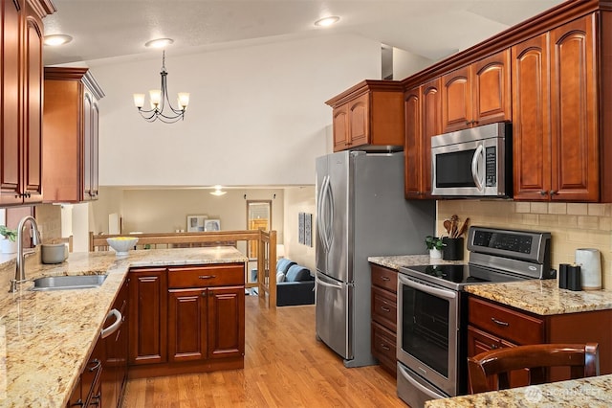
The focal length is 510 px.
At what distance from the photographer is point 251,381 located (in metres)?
3.84

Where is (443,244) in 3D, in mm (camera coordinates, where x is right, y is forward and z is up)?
(1051, 3934, -311)

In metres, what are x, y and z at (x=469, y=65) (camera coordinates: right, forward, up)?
(1.06, 3.35, 0.90)

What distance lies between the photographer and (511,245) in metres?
3.30

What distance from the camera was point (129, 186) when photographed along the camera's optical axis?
6.26 m

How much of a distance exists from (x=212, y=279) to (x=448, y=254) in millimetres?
1819

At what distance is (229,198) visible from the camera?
12.2m

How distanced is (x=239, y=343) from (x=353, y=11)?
2586mm

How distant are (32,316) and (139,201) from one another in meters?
9.99

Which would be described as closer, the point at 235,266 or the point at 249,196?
the point at 235,266

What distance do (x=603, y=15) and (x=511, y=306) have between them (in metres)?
1.44

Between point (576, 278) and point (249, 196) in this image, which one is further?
point (249, 196)

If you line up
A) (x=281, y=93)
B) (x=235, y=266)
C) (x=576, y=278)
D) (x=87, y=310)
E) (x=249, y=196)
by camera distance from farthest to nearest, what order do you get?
(x=249, y=196)
(x=281, y=93)
(x=235, y=266)
(x=576, y=278)
(x=87, y=310)

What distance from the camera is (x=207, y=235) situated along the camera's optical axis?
6461 millimetres

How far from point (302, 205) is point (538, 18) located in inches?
310

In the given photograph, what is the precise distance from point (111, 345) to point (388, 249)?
7.59ft

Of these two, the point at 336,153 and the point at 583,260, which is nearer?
the point at 583,260

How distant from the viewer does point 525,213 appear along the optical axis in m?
3.32

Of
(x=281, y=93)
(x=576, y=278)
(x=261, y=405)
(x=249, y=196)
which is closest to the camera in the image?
(x=576, y=278)

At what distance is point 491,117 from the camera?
3.12 m

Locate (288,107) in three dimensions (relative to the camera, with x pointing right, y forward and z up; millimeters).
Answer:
(-225, 6523, 1221)

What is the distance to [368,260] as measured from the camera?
13.6ft

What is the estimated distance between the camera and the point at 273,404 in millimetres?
3416
